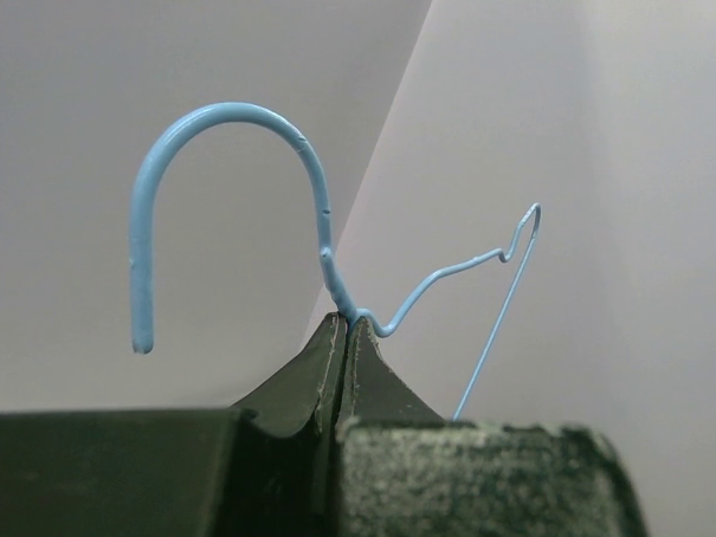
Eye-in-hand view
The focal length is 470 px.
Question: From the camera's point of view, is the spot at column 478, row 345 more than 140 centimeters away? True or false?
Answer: false

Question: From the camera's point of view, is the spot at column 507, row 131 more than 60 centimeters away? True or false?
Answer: true

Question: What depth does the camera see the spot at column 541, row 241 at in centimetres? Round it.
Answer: about 74 centimeters

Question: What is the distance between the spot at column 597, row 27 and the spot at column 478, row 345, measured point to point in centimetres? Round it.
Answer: about 53 centimeters

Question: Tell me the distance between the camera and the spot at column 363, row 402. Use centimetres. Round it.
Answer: about 8 centimeters

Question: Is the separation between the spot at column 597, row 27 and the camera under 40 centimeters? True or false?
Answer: false

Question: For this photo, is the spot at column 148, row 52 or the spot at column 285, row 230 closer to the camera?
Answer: the spot at column 148, row 52

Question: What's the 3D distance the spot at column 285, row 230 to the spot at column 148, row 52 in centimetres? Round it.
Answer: about 38 centimeters

